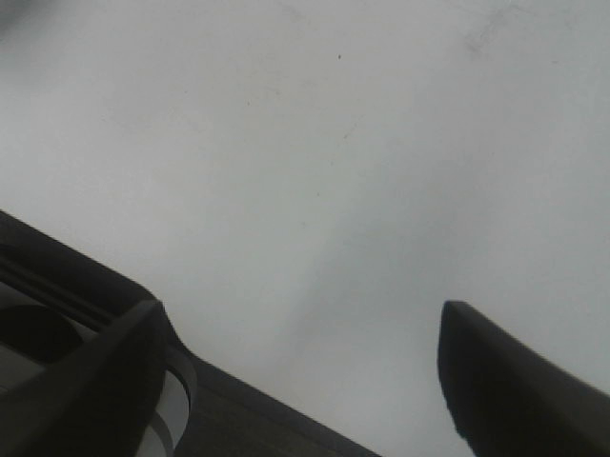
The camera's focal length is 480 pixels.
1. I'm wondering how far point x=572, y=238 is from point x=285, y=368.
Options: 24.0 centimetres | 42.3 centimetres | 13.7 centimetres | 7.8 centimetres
24.0 centimetres
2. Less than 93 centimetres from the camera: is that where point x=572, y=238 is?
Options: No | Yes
Yes
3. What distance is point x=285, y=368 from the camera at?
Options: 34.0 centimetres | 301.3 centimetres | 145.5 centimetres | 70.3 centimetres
34.0 centimetres
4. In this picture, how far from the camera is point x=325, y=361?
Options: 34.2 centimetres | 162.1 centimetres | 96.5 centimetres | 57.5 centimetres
34.2 centimetres
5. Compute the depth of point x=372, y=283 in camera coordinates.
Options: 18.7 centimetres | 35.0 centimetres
35.0 centimetres
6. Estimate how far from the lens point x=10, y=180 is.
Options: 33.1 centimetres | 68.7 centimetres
33.1 centimetres
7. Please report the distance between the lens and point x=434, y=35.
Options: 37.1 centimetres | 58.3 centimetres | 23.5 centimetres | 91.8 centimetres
37.1 centimetres
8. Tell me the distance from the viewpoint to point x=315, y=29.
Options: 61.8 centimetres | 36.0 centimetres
36.0 centimetres
